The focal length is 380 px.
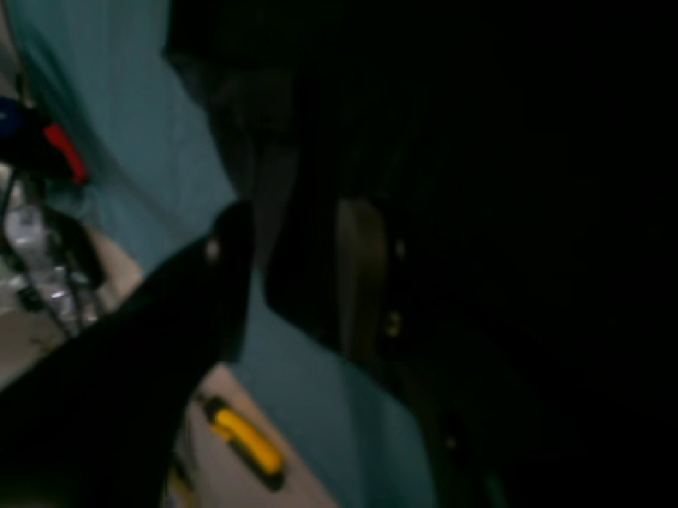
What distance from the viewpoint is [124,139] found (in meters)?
0.267

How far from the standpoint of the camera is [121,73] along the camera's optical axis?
0.733 ft

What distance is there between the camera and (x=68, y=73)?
296 millimetres

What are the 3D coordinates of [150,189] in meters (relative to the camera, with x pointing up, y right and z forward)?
(0.047, -0.137, 0.270)

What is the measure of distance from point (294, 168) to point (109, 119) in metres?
0.207

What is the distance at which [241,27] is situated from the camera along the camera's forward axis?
0.457ft

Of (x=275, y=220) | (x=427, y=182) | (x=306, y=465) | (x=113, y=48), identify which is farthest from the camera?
(x=306, y=465)

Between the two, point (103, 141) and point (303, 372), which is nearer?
point (303, 372)

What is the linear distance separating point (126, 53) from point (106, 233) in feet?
0.933

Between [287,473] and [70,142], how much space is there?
38.0 centimetres

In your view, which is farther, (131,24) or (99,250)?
(99,250)

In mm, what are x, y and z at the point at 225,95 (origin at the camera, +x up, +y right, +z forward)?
(65, -47, 156)

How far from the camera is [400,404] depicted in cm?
16.6

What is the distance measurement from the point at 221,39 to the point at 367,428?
0.190 meters

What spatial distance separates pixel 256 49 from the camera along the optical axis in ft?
0.453

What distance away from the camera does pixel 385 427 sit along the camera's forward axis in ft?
0.600

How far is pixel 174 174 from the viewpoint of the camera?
230mm

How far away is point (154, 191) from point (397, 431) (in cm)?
22.3

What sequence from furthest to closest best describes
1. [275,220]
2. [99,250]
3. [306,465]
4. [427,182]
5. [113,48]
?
[99,250], [306,465], [113,48], [275,220], [427,182]

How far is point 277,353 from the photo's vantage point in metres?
0.237

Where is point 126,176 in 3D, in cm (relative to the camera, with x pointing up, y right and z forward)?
(6.3, -17.3, 29.8)

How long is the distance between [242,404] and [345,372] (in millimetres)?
187

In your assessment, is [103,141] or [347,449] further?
[103,141]
